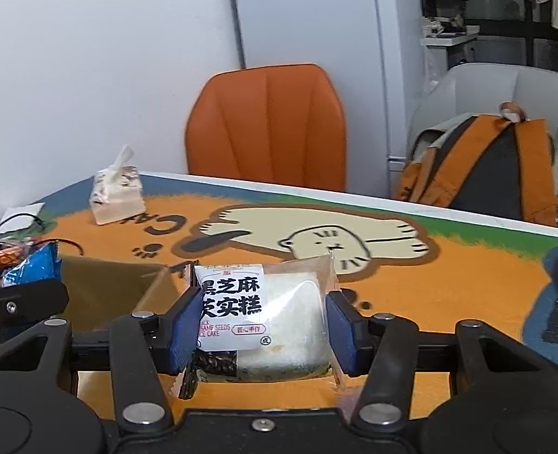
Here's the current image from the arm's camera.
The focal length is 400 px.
The actual distance between the spot at pixel <428, 262> and the white rice cake packet at <272, 317> is close to 35.0 cm.
The camera sees the white rice cake packet at <272, 317> at a depth of 13.2 cm.
The camera sees the spot at pixel <428, 262> at a depth of 43.7 cm.
Taking the spot at pixel <348, 273> as the reference, the spot at pixel <154, 45> is farther away by 55.3 cm.
Between the spot at pixel <434, 165> and the spot at pixel <76, 289>, the nearer to the camera turns out to be the spot at pixel <76, 289>.
The estimated depth of the spot at pixel <272, 54> from the camera is 119.8 cm.
The real-world distance between the spot at pixel <76, 289> and the spot at pixel <272, 54> is approximately 106.5 cm.
Along the camera's viewing axis, the spot at pixel <226, 233> is 55.7 cm out.
